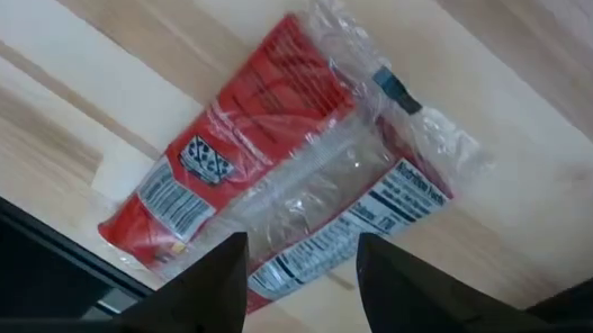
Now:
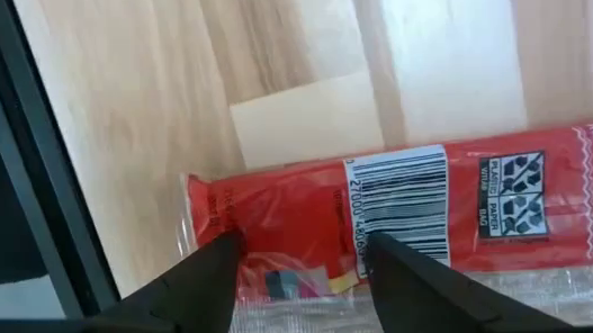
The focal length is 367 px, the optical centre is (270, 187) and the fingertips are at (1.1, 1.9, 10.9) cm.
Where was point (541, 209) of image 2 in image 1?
[223, 159]
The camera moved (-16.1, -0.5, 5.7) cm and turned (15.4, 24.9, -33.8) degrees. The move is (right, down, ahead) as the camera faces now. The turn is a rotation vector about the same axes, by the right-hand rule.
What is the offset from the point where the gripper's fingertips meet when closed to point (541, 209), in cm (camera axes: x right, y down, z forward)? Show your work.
In image 1: (223, 159)
Lens distortion: small
Without the rotation = (223, 159) rotated by (-15.4, -24.9, 33.8) degrees = (46, 180)
Disparity in x = 46 - 541 = -495 px
Pixels from centre = 46 - 270 = -224 px
Depth = (focal length × move right - pixels from centre × move ahead) / disparity = (367 × (-16.1) - (-224) × 5.7) / (-495) = (-5908.7 - (-1276.8)) / (-495) = -4631.9 / (-495) = 9.4 cm
Right of the camera = (x - centre x) × depth / focal length = (541 - 270) × 9.4 / 367 = 6.9 cm
Down from the camera = (y - centre y) × depth / focal length = (209 - 187) × 9.4 / 367 = 0.6 cm
Offset = (right, down, depth) - fingertips = (6.9, 0.6, 9.4) - (1.1, 1.9, 10.9) = (5.8, -1.3, -1.5) cm
If I closed now, would that point be between the fingertips? no
